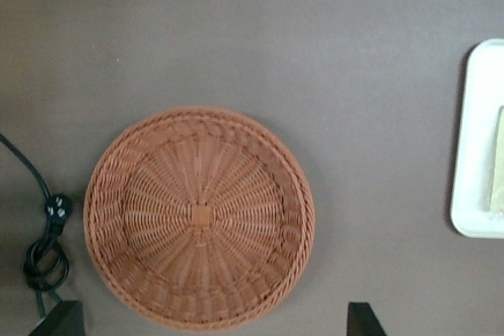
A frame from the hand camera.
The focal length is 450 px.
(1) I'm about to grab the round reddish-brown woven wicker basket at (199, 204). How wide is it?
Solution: roughly 28.8cm
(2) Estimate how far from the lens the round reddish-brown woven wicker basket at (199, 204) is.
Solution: roughly 60.3cm
